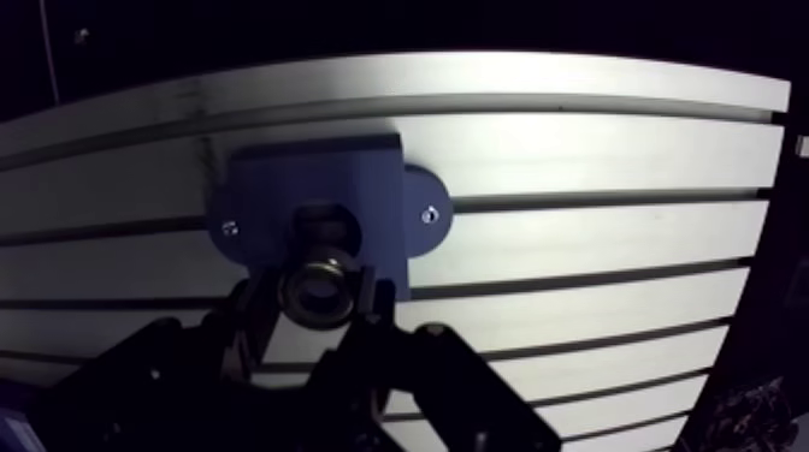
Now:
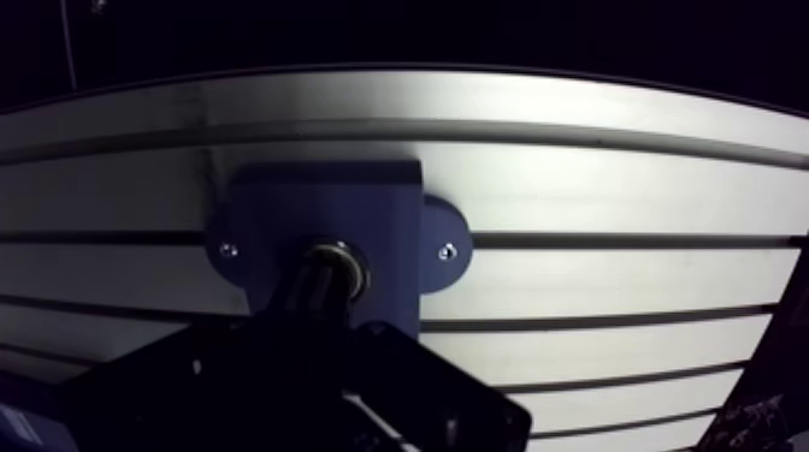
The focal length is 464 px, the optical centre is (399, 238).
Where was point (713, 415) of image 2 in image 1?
[704, 377]
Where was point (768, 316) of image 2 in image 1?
[746, 270]
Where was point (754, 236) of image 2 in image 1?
[722, 191]
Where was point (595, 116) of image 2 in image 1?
[554, 83]
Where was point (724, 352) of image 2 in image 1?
[707, 308]
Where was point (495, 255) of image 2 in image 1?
[474, 218]
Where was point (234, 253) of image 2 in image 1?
[234, 231]
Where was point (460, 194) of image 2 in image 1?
[438, 162]
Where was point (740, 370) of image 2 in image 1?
[726, 327]
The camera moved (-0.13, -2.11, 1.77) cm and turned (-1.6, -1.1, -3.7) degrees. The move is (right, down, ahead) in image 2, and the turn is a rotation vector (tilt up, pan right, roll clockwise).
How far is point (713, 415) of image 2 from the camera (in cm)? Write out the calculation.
Same point in image 1: (704, 377)
Lens distortion: too large to triangulate
Estimated depth ≈ 27.8 cm
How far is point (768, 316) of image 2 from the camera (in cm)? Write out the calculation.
Same point in image 1: (746, 270)
Lens distortion: too large to triangulate
Estimated depth ≈ 22.9 cm
